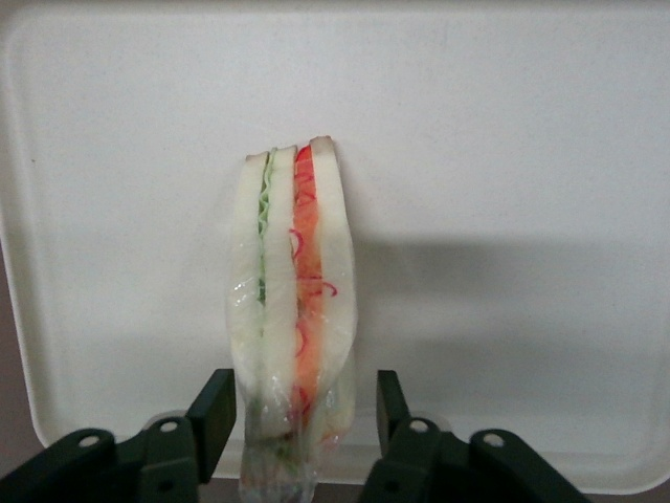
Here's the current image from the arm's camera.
### Determine whether point <169, 357> is positioned at a distance of less than 10 cm from the camera. Answer yes or no.
no

### Report the depth value at point <292, 161>. Use centimetres. Tell me briefly.
About 18.7 cm from the camera.

### Need the closer of point <616, 479> and point <84, 60> to the camera. Tell me briefly.
Looks like point <84, 60>.

### Range to point <590, 475>? Use centimetres. Answer in a sentence.
That's 24.4 cm.

### What's the range from the camera to point <304, 432>? Use centimetres. Tell me briefly.
Somewhere near 14.8 cm.

